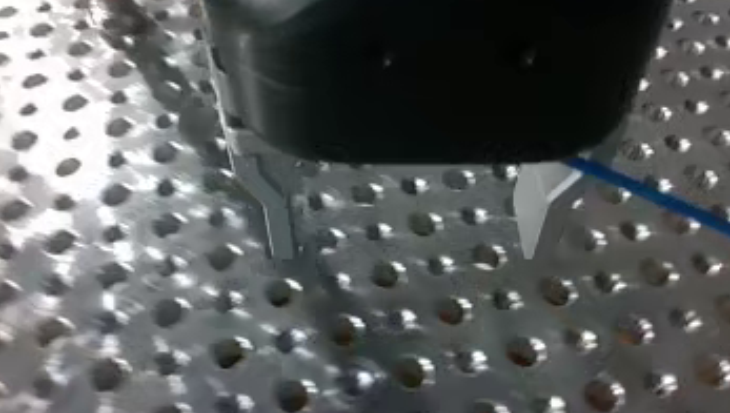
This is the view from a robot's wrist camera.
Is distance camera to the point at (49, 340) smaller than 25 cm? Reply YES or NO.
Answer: YES
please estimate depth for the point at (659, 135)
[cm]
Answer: 20.3
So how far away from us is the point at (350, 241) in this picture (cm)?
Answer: 17.7
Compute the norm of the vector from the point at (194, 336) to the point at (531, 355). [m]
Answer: 0.084
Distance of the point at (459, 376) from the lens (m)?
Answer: 0.153
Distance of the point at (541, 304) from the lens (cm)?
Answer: 16.5
